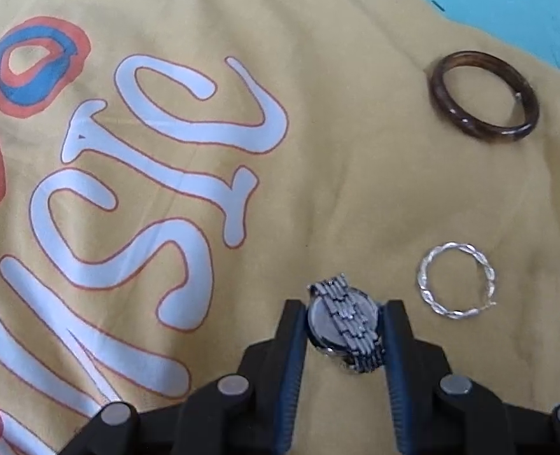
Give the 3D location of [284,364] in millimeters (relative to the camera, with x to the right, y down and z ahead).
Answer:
(0, 33, 91)

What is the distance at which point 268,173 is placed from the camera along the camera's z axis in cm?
18.7

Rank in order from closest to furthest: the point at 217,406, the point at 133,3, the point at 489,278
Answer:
1. the point at 217,406
2. the point at 489,278
3. the point at 133,3

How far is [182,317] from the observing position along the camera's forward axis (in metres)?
0.151

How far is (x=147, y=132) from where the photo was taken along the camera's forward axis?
0.188 m

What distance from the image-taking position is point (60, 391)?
136 millimetres

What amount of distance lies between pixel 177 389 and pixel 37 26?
270 millimetres

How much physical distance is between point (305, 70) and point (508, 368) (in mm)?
193

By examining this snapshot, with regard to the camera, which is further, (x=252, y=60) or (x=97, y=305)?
(x=252, y=60)

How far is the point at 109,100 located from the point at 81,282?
0.331 ft

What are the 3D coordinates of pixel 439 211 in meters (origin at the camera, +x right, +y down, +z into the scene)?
(0.080, -0.008, 0.185)

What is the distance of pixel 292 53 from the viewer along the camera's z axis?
216 mm

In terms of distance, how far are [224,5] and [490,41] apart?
19.2 centimetres

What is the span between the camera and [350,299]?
0.119 metres

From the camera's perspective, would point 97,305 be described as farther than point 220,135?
No

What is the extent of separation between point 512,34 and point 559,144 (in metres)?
0.108

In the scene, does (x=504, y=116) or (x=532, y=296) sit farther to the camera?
(x=504, y=116)

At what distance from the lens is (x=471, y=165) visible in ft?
0.640

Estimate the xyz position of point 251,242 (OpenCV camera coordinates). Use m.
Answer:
(-0.013, 0.006, 0.173)

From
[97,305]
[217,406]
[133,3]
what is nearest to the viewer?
[217,406]

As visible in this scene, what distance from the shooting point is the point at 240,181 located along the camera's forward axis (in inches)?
7.16

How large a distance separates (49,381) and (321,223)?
14.4 centimetres

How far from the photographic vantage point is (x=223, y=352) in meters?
0.150
